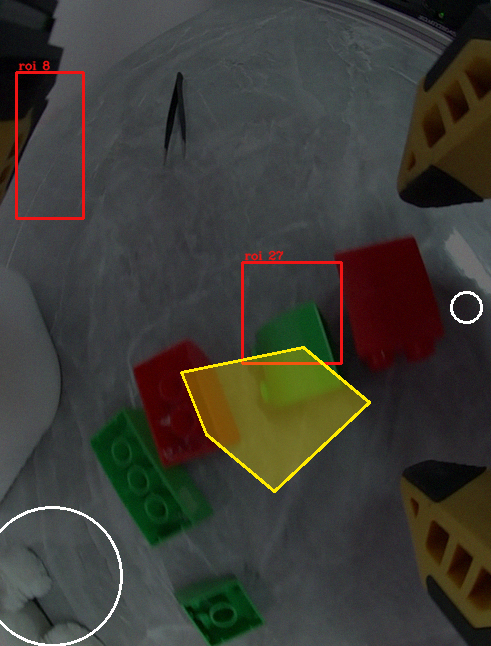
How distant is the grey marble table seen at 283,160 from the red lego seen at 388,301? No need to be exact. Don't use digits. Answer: Eleven centimetres
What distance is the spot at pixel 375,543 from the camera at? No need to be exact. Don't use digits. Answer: Twelve centimetres
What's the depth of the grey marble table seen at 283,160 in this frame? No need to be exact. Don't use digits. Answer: Seventeen centimetres
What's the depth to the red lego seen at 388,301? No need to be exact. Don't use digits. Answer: Eleven centimetres
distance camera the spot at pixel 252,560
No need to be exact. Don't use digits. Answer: Fourteen centimetres
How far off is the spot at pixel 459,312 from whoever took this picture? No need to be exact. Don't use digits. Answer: Thirteen centimetres
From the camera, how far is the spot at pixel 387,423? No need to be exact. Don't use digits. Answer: Thirteen centimetres
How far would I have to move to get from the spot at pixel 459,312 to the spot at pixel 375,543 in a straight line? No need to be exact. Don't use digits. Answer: Eleven centimetres
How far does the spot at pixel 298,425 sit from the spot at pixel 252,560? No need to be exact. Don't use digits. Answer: Seven centimetres
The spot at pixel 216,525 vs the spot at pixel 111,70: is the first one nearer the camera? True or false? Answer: True
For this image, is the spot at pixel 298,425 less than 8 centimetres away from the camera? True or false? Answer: False
